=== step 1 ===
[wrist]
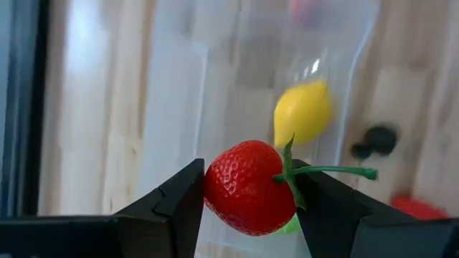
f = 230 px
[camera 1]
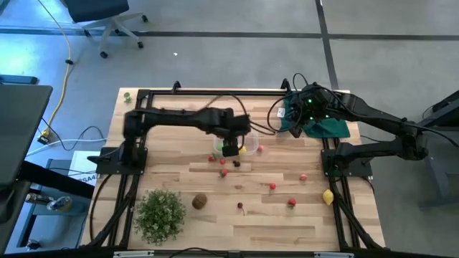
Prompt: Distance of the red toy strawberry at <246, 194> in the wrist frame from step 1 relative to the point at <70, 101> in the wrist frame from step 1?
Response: 29.0 cm

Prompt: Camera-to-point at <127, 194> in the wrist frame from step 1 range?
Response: 26.9 cm

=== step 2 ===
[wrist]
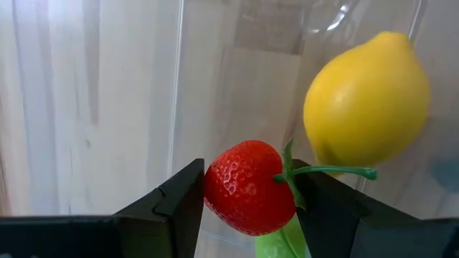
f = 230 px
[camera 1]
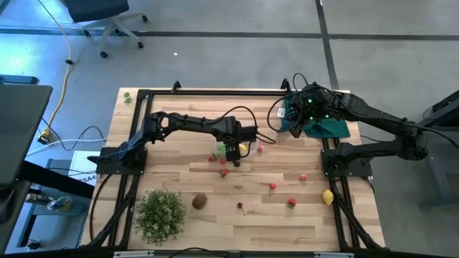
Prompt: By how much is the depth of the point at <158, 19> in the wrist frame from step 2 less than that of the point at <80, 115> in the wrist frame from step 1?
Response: 13.9 cm

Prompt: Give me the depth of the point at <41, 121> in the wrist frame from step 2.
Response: 19.1 cm

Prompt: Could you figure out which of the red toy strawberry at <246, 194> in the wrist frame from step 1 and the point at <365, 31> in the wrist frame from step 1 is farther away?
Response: the point at <365, 31> in the wrist frame from step 1

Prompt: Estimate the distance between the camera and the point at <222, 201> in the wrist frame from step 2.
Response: 8.8 cm

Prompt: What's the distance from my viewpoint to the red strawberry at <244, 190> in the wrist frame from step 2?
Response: 8.5 cm

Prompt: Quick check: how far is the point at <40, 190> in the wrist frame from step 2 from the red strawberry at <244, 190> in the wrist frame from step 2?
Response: 22.2 cm

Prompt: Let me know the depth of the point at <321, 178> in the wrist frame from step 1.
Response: 8.5 cm

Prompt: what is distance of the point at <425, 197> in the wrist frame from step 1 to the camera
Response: 19.8 cm

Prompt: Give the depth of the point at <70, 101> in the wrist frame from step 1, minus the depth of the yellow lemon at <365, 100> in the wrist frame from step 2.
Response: 20.6 cm

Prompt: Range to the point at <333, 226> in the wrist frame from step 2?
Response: 7.1 cm

